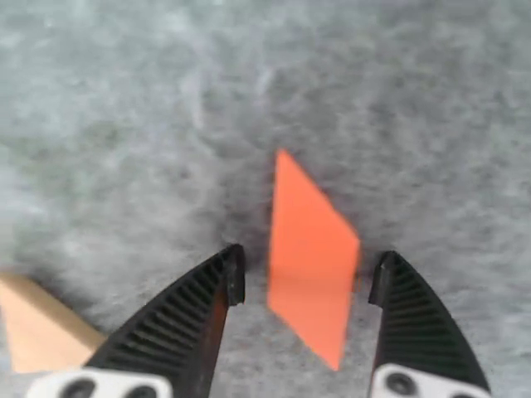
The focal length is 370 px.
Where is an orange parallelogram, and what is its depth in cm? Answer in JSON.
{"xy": [310, 256], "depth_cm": 12.0}
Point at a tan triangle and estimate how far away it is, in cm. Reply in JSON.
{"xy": [33, 327], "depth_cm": 12.0}
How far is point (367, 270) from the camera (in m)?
0.12
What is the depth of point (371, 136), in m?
0.11
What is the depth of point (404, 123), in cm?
10.9
